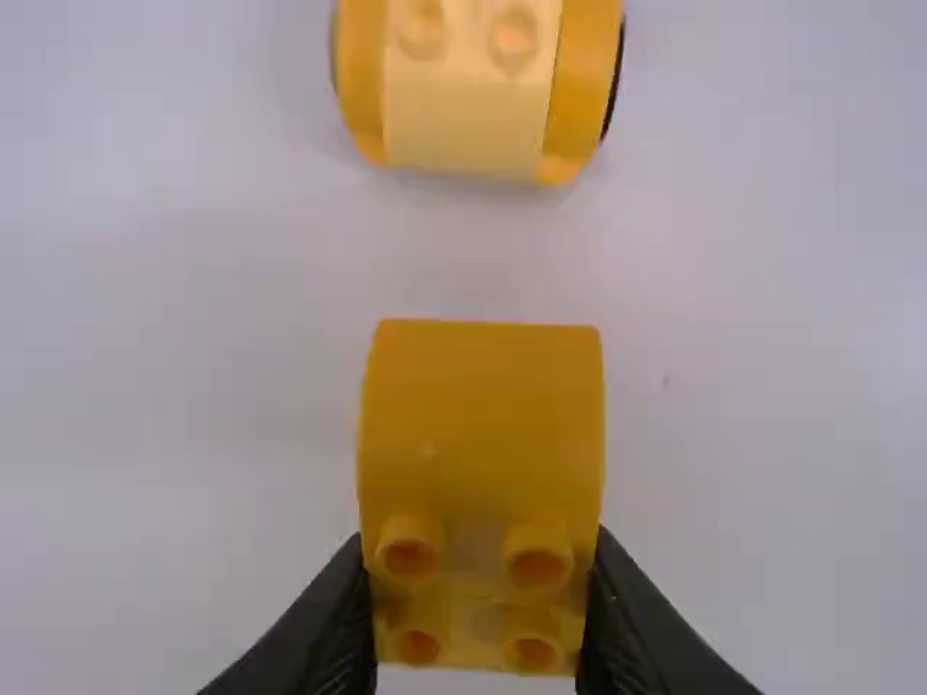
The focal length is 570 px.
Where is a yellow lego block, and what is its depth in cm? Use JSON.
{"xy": [481, 440], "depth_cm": 6.9}
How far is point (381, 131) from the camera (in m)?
0.12
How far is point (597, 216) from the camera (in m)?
0.14
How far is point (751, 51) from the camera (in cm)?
13.2
